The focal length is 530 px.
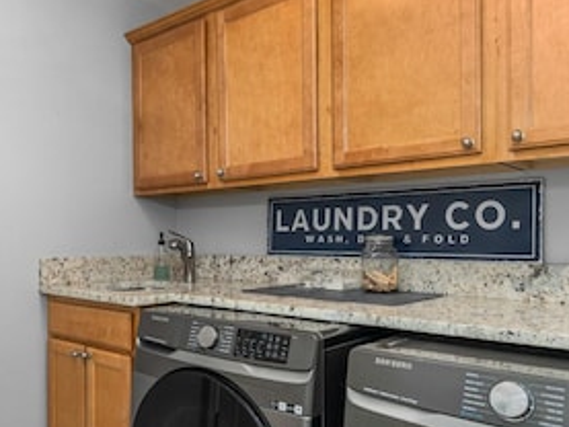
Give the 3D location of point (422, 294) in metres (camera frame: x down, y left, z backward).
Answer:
(0.30, -0.48, -2.05)

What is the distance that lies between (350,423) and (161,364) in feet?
2.13

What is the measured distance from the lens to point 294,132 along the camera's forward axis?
83.4 inches

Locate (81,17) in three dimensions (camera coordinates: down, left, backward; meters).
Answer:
(-0.92, 0.96, -2.39)

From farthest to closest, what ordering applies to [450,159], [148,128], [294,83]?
[148,128] → [294,83] → [450,159]

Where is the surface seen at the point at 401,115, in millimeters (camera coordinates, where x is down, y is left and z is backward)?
(-320, -366, -1879)

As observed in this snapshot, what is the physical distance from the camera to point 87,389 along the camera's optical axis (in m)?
1.97

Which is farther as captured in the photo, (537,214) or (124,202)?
(124,202)

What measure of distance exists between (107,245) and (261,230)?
753 mm

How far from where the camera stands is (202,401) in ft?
5.08

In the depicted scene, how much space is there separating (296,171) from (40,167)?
111 cm

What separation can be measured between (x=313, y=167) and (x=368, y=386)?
1.01 m

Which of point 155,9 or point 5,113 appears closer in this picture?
point 5,113

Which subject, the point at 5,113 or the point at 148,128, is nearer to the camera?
the point at 5,113

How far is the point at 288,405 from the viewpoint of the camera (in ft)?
4.46

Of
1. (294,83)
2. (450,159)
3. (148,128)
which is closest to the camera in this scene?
(450,159)

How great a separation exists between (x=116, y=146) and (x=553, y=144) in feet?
5.96

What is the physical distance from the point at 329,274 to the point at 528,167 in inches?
33.4

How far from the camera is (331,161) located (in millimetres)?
2037

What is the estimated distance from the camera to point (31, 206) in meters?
2.15

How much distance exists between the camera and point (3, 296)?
2.01m

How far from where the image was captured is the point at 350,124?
1.99 m

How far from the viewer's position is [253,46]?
222 centimetres
